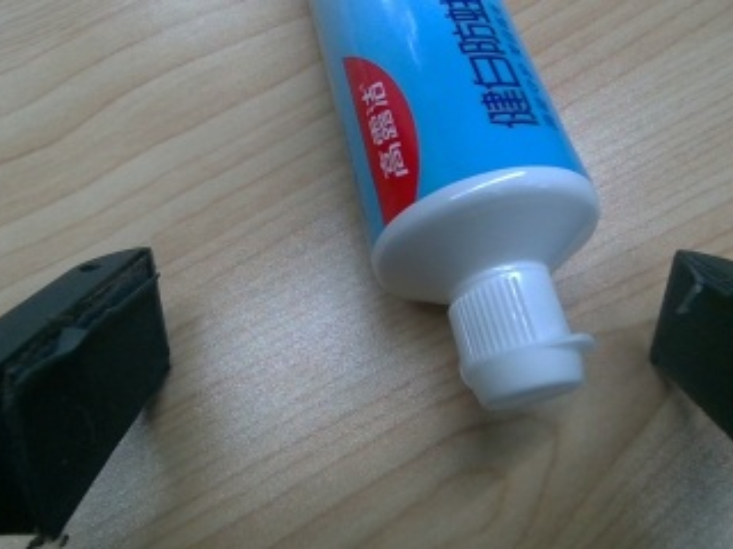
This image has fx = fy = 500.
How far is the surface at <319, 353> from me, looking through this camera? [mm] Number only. 96
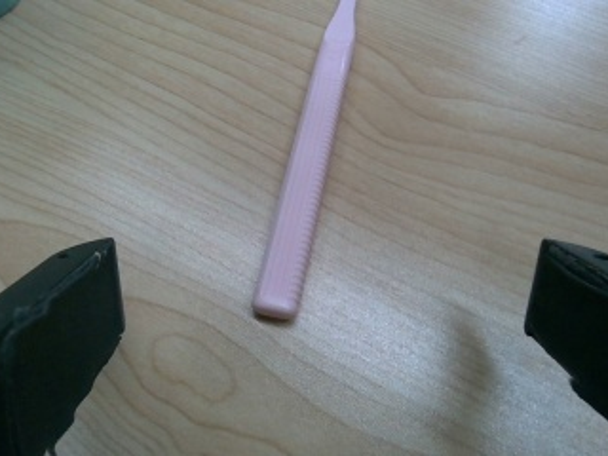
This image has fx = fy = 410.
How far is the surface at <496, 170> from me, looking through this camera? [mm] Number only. 138
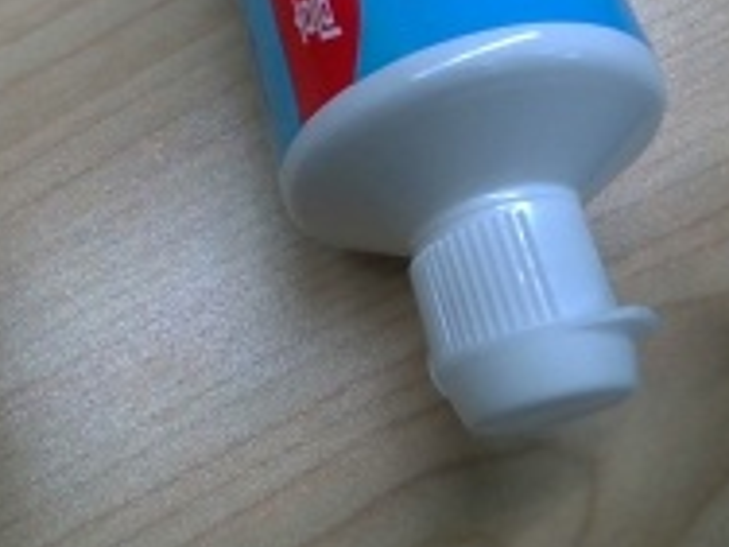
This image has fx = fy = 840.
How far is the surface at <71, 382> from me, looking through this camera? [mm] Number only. 93
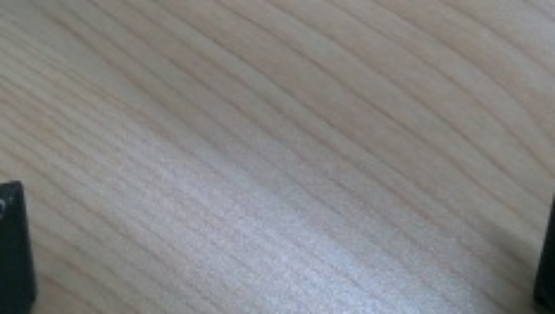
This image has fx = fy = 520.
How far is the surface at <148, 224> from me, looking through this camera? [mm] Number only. 102
